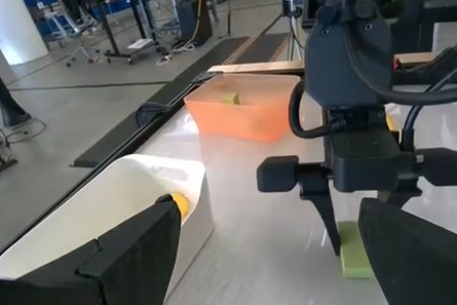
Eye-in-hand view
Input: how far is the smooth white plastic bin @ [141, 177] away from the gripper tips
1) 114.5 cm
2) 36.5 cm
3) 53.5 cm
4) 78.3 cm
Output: 2) 36.5 cm
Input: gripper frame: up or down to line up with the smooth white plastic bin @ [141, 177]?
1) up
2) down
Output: 2) down
